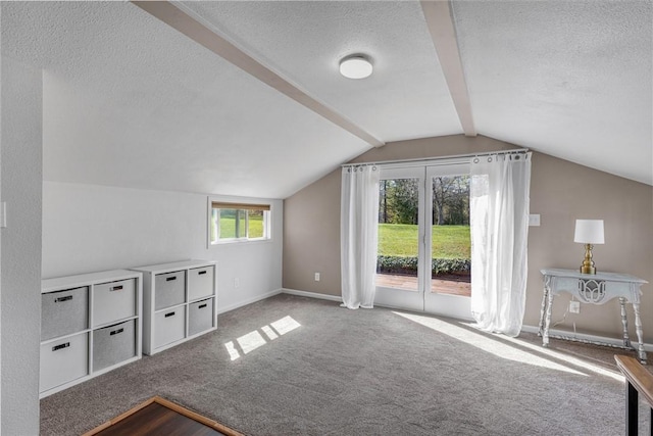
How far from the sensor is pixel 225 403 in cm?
220

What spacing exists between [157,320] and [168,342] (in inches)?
10.8

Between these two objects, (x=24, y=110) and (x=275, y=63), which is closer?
(x=24, y=110)

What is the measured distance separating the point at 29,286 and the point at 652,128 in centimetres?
385

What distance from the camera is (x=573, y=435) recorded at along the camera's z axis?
1917 mm

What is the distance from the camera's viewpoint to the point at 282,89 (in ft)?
8.25

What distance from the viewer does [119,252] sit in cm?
316

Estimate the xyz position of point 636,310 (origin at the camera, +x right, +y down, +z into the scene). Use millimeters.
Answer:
(2823, 846, 2930)

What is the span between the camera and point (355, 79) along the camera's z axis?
2404 mm

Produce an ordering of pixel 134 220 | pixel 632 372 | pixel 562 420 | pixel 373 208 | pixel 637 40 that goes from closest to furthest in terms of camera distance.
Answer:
pixel 632 372 → pixel 637 40 → pixel 562 420 → pixel 134 220 → pixel 373 208

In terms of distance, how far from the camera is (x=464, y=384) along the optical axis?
2.50m

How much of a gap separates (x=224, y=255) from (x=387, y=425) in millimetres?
3045

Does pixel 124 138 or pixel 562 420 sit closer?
pixel 562 420

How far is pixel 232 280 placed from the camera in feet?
14.6

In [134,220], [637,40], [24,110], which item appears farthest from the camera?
[134,220]

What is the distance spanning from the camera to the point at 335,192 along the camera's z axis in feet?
16.3

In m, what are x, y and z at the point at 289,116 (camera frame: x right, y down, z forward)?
(-0.35, -0.96, 3.04)

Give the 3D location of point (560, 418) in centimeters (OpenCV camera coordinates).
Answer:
(152, 130, 208)

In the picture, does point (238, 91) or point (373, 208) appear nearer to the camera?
point (238, 91)

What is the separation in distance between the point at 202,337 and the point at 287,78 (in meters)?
2.70

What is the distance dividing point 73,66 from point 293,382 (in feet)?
8.24

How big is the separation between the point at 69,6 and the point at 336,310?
12.9 feet

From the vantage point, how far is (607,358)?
116 inches
